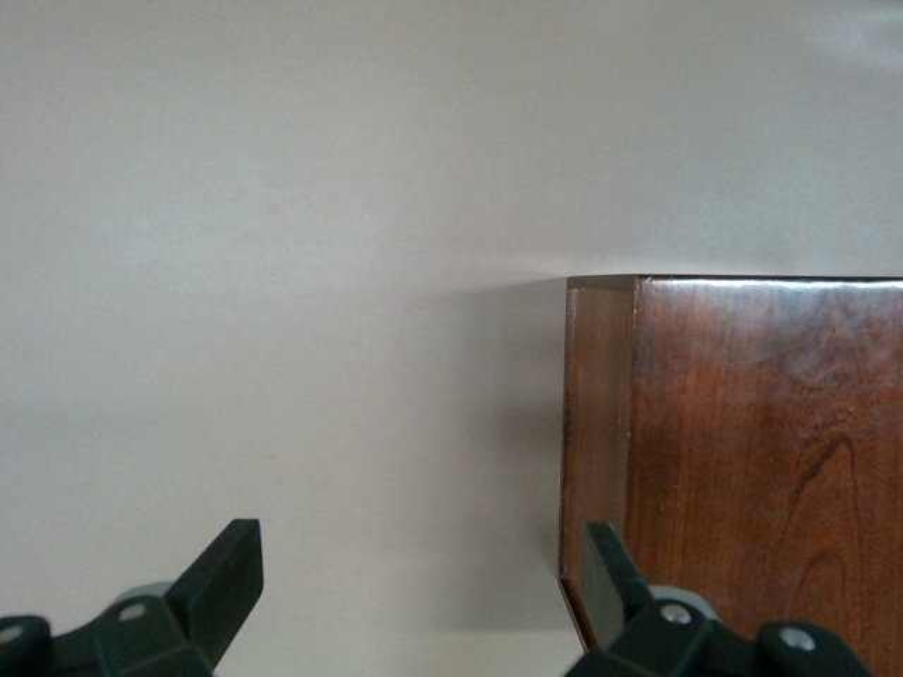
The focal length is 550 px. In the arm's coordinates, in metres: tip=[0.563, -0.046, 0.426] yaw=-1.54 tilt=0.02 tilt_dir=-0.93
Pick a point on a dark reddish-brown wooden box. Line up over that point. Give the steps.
Dark reddish-brown wooden box: pixel (735, 402)
Spot straight below the gripper: (439, 372)
Error right in the picture ≈ 0.214 m
Error up in the picture ≈ -0.002 m
Picture right, in the arm's axes = (cos(yaw), sin(yaw)) = (cos(-1.54), sin(-1.54)) = (0.031, -1.000)
Picture up, in the arm's axes = (-sin(yaw), cos(yaw)) = (1.000, 0.031)
Move = error right × picture right + error up × picture up = 0.214 × (0.031, -1.000) + (-0.002) × (1.000, 0.031) = (0.005, -0.214) m
New position = tip + move = (0.563, -0.046) + (0.005, -0.214) = (0.568, -0.260) m
Distance to move = √(0.005² + (-0.214)²) = 0.214 m
Lined up already (within 0.02 m)? 0.214 ≥ 0.02, so no
